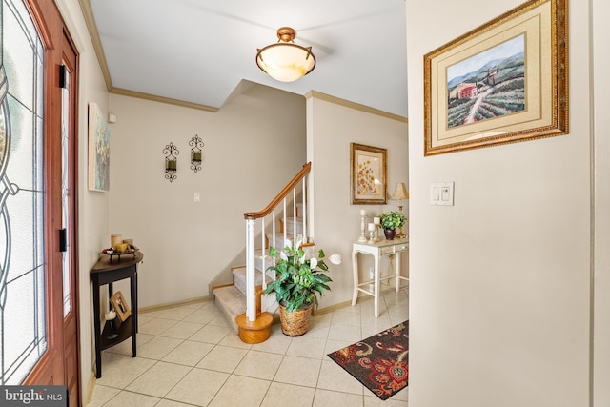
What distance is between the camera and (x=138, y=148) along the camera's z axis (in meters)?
2.65

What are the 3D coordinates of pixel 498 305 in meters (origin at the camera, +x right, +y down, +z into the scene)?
(0.73, 0.38, 0.94)

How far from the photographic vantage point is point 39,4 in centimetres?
89

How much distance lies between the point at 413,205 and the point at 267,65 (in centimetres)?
133

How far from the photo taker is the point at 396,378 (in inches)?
65.5

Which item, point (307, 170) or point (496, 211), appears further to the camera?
point (307, 170)

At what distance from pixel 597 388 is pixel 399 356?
1.32m

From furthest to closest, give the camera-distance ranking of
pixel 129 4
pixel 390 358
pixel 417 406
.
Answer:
pixel 390 358 → pixel 129 4 → pixel 417 406

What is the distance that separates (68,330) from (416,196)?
1.85 metres

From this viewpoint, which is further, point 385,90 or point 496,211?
point 385,90

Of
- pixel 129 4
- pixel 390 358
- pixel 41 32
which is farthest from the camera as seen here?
pixel 390 358

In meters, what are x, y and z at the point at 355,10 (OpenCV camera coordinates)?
(0.30, -1.14, 1.48)

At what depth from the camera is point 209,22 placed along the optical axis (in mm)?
1578

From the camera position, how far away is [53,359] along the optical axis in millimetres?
978

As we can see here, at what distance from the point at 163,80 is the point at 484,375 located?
306 centimetres

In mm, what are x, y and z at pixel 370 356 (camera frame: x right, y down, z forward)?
(496, 1165, 1896)

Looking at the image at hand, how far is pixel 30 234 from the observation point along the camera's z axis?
0.84 metres

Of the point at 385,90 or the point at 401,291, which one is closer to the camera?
the point at 385,90

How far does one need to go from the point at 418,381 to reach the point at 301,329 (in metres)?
1.17

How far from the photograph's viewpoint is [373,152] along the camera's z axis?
3055mm

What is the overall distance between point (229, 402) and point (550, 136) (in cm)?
196

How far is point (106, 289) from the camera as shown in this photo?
2.19m

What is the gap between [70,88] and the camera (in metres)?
1.35
